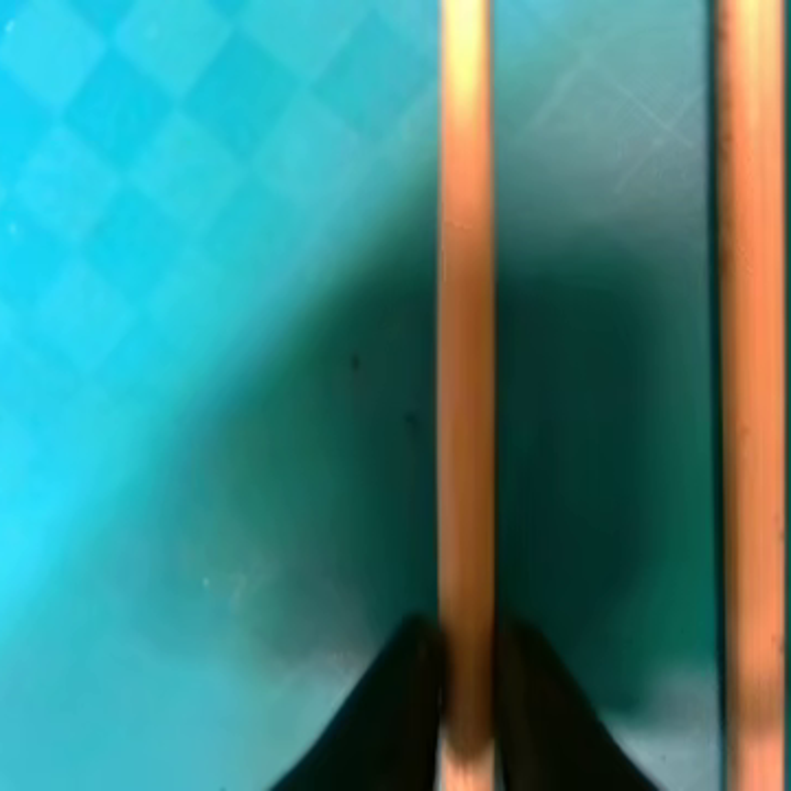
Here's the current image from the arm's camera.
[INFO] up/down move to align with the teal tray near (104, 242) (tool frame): Up by 4.9 centimeters.
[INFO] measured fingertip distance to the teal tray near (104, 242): 7.5 centimeters.
